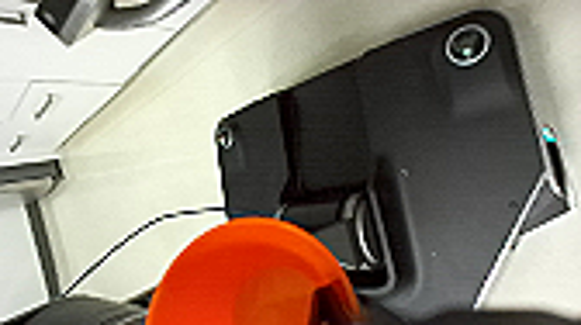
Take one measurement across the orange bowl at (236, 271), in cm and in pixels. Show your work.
Physical span ≈ 8.6 cm
Opposite edges: (167, 271), (344, 271)
Span in pixels = 344 − 167 = 177 px
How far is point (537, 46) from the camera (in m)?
0.604
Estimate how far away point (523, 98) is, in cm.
40.6
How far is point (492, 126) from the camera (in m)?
0.430
